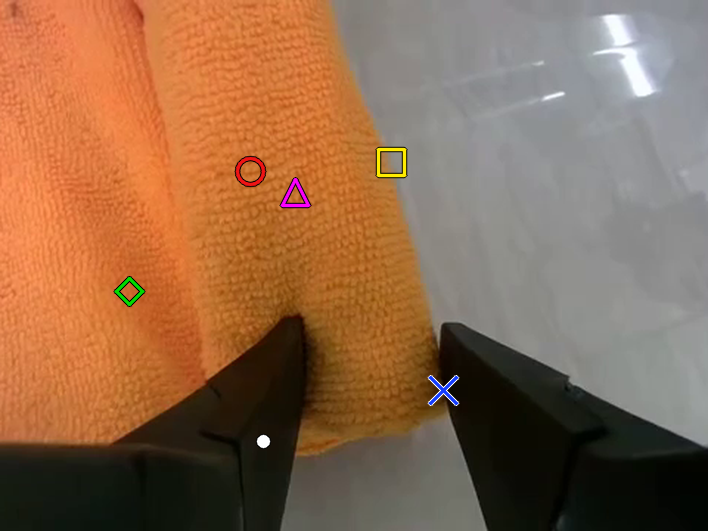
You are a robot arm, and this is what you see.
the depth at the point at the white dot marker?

69 mm

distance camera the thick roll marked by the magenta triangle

103 mm

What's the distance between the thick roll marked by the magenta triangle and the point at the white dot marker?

54 mm

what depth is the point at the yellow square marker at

135 mm

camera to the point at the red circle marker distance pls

103 mm

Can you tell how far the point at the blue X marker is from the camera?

106 mm

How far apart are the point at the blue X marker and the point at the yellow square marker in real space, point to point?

64 mm

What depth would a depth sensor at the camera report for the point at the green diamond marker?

114 mm

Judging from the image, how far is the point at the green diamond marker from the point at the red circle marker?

44 mm

